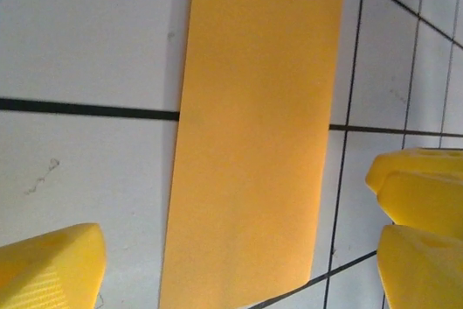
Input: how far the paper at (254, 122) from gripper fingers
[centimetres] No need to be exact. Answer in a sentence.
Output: From the fingertips, the distance to the paper at (254, 122) comes to 8 centimetres.
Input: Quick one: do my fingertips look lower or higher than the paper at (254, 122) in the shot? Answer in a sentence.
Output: In the shot, the fingertips appear lower than the paper at (254, 122).
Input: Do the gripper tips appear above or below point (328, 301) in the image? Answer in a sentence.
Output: In the image, the gripper tips are above point (328, 301).
